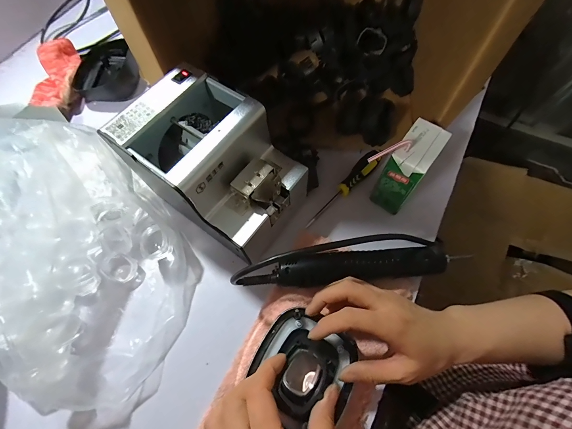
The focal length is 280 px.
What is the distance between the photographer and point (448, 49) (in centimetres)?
35.0

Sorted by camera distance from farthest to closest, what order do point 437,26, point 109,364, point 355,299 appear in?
1. point 437,26
2. point 109,364
3. point 355,299

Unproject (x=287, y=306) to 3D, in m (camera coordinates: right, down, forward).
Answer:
(0.002, 0.110, 0.336)

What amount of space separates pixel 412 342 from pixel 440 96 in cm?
28.8

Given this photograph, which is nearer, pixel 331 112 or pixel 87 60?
pixel 331 112

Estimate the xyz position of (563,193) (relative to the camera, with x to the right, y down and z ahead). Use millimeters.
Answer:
(711, -53, 722)

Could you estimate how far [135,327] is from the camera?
0.341 metres

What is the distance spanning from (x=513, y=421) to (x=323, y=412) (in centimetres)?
14.5

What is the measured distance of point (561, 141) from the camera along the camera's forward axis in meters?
0.980

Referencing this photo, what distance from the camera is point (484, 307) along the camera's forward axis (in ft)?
1.020

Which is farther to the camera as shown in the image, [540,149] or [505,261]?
[540,149]

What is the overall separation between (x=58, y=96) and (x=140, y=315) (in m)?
0.398

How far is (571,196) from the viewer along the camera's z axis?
28.19 inches

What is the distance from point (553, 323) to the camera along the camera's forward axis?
27.8 centimetres

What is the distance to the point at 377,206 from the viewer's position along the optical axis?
0.390 metres

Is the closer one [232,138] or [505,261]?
[232,138]

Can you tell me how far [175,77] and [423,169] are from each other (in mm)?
283

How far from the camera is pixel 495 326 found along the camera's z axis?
0.935ft

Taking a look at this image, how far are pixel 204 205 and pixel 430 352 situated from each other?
279mm

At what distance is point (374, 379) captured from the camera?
10.29 inches

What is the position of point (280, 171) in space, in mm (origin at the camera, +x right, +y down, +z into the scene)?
(-6, -51, 330)

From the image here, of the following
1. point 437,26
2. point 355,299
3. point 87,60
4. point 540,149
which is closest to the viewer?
point 355,299

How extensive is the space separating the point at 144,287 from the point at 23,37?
0.597 meters
